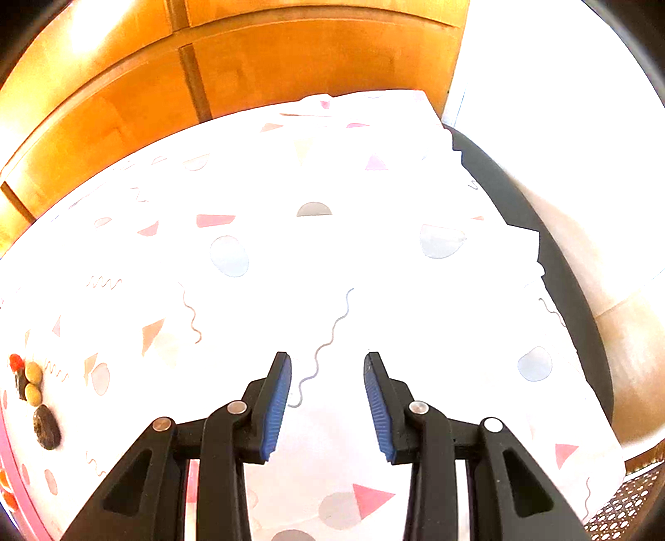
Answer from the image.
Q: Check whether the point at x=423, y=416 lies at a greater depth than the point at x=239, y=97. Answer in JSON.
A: {"result": false}
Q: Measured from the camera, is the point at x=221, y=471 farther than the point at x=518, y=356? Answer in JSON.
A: {"result": false}
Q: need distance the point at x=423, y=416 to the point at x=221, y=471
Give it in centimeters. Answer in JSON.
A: {"result_cm": 6.1}
